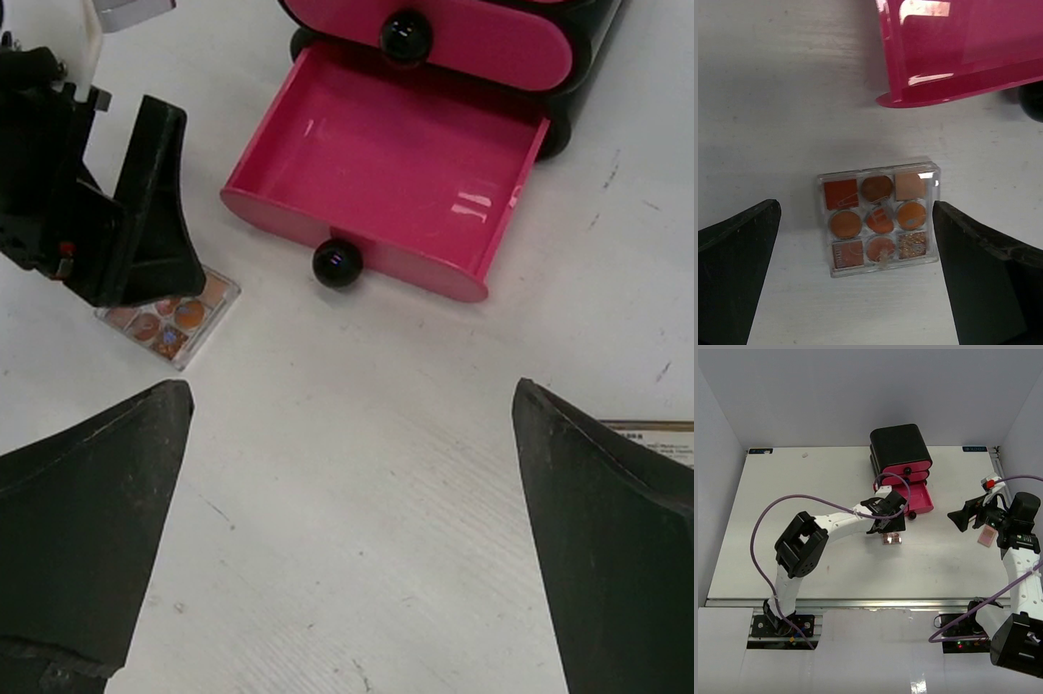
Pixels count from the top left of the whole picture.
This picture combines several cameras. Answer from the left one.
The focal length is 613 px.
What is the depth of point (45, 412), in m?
0.374
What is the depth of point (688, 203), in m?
0.386
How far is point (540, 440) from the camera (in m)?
0.128
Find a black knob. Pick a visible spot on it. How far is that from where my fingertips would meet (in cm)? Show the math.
Where the fingertips would meet: pixel (349, 396), depth ~ 14.9 cm
Black knob: pixel (336, 264), depth ~ 35.6 cm
Ahead = object depth - fingertip depth = 35.6 - 14.9 = 20.7 cm
Right of the fingertips ~ -1.7 cm
Down from the fingertips ~ -5.4 cm
Straight-line distance = sqrt(ahead**2 + right**2 + down**2) = sqrt(20.7**2 + (-1.7)**2 + (-5.4)**2) = 21.5 cm
